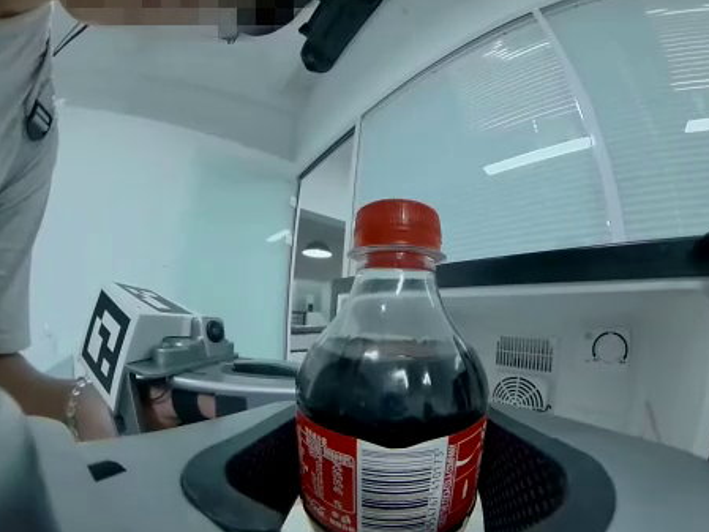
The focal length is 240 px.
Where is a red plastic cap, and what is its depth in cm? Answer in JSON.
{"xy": [384, 223], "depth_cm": 8.2}
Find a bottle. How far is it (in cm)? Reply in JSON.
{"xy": [392, 392], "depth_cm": 6.6}
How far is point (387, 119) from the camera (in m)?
1.11
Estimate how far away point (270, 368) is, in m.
0.15
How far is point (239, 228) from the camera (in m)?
1.59
